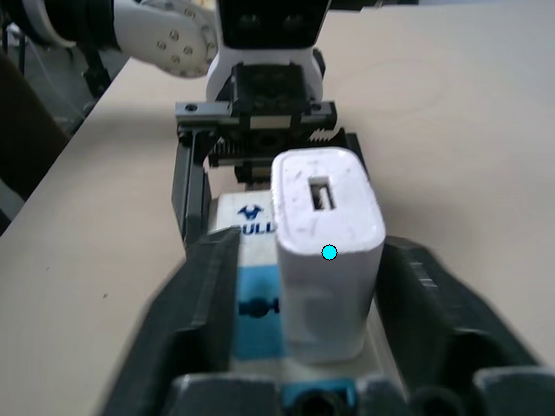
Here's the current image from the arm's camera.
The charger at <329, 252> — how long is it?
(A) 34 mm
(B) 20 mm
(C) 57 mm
(C) 57 mm
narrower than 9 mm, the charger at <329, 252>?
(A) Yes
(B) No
(B) No
